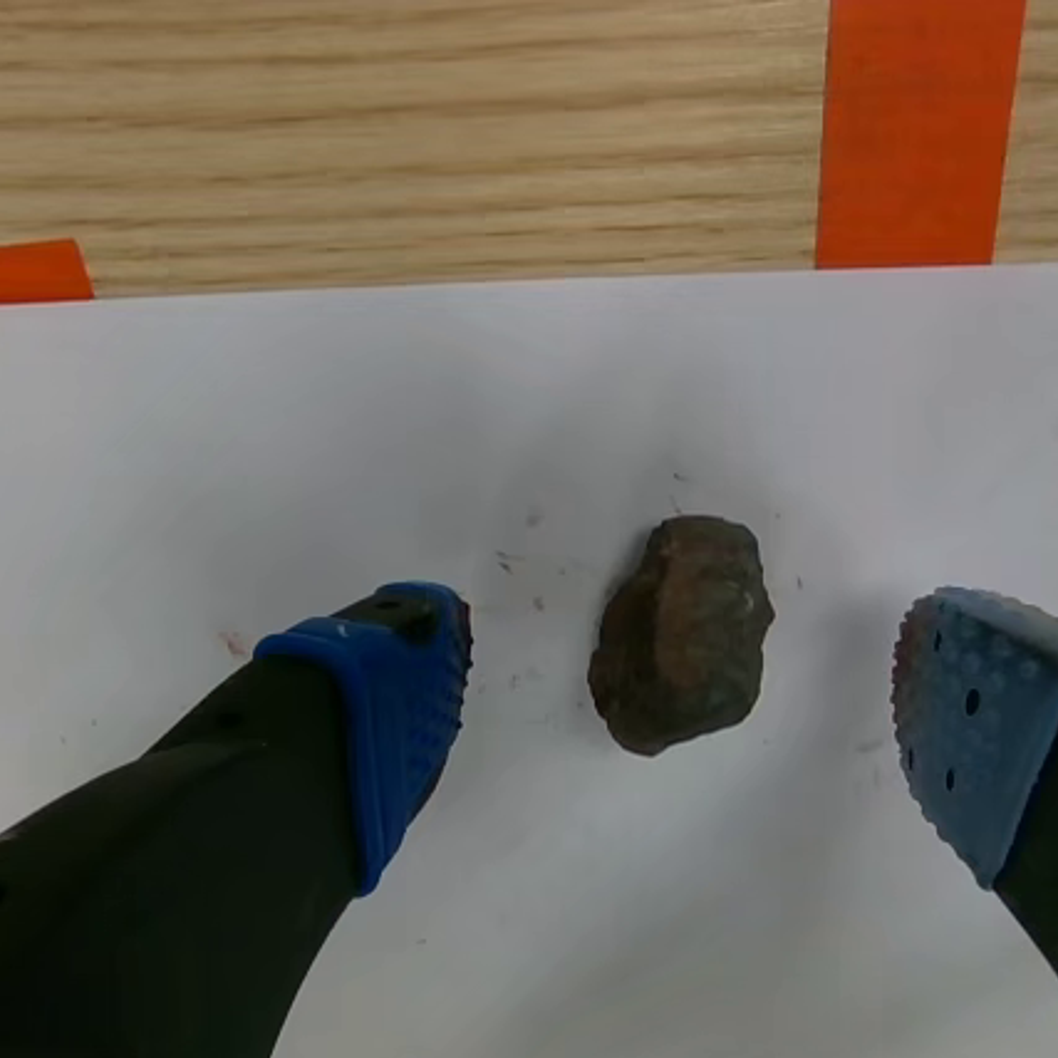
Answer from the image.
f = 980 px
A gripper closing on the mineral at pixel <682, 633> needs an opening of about 0.021 meters.
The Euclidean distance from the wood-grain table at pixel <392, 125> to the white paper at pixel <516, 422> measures 0.035 meters.
